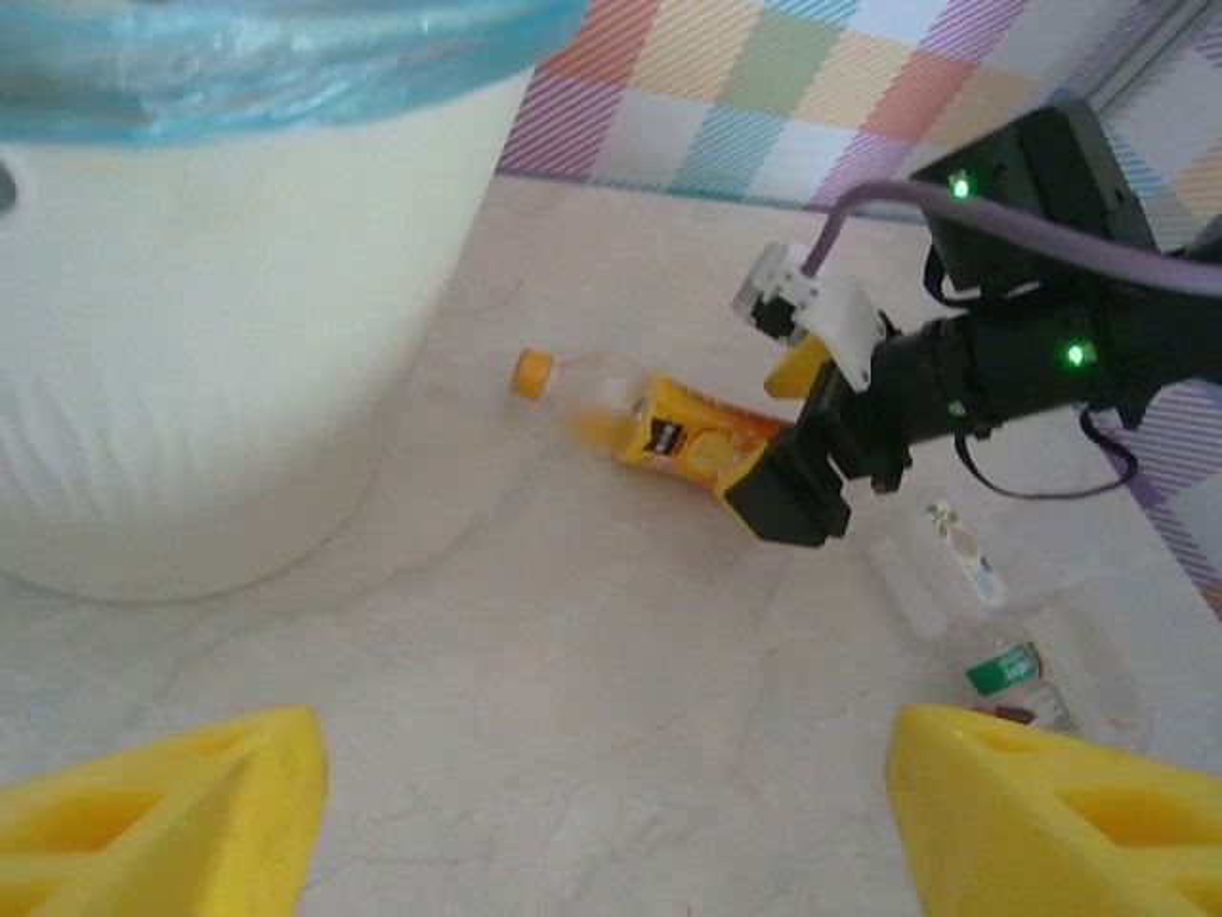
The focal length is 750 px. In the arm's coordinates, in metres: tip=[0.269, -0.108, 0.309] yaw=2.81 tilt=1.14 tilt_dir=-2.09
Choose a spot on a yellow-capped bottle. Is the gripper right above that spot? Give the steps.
Yellow-capped bottle: pixel (621, 409)
Going straight down, the gripper lands: below the image
Gap right in the image ≈ 0.108 m
Gap up in the image ≈ 0.279 m
Image right, in the arm's axes = (cos(yaw), sin(yaw)) = (cos(2.81), sin(2.81)) = (-0.946, 0.326)
Image up, in the arm's axes = (-sin(yaw), cos(yaw)) = (-0.326, -0.946)
Move = gap right * image right + gap up * image up = 0.108 * (-0.946, 0.326) + 0.279 * (-0.326, -0.946) = (-0.193, -0.229) m
Goal = tip + move = (0.269, -0.108) + (-0.193, -0.229) = (0.076, -0.337) m
Distance to move = sqrt((-0.193)^2 + (-0.229)^2) = 0.299 m
Lined up (within 0.02 m)? 0.299 >= 0.02, so no
